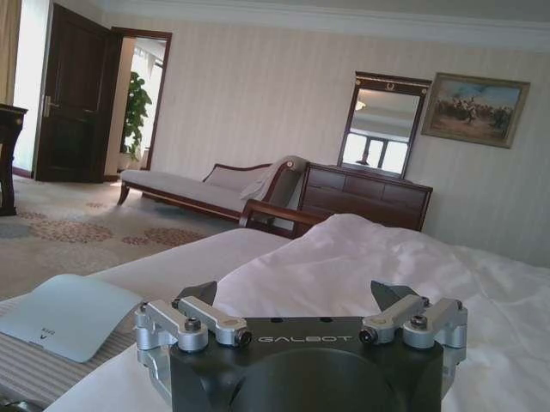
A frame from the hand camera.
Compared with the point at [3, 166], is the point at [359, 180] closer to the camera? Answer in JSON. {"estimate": false}
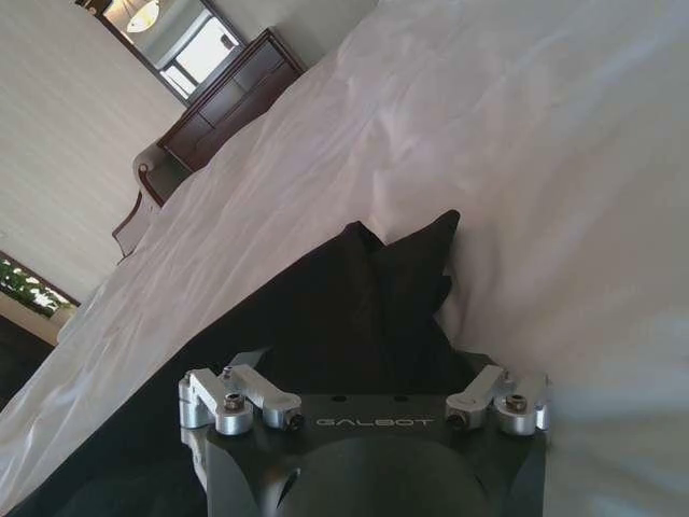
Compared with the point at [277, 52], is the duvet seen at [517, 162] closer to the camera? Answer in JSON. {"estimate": true}
